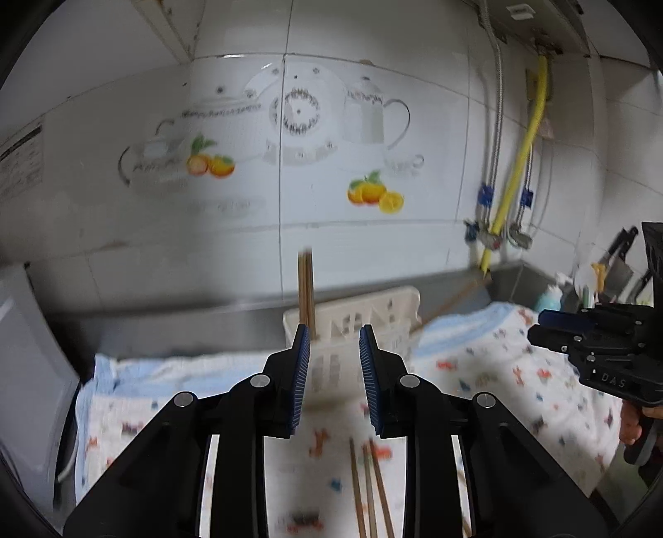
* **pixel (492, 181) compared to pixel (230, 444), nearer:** pixel (230, 444)
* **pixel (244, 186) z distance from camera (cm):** 31.4
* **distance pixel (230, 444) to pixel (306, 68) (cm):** 37.9
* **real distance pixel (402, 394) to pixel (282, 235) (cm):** 31.9
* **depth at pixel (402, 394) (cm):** 7.1
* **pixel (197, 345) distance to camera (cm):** 35.8
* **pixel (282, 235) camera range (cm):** 36.3
